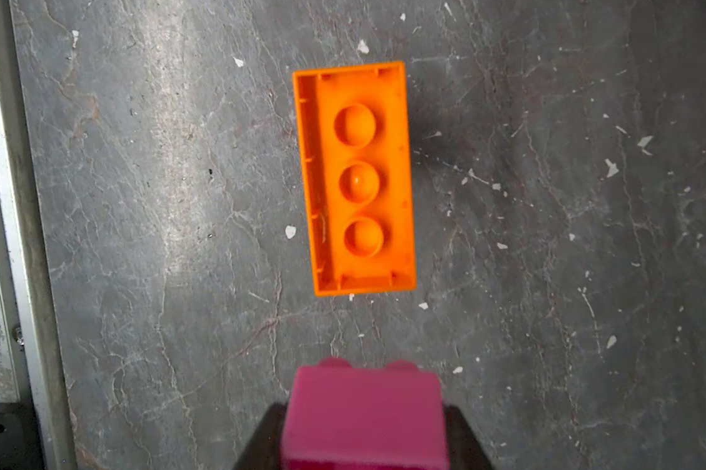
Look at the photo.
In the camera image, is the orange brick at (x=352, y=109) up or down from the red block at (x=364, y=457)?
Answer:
Up.
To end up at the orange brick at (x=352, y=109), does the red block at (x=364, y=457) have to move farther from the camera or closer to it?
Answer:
Farther.
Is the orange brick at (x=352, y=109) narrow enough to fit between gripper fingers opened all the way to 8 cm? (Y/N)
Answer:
Y.
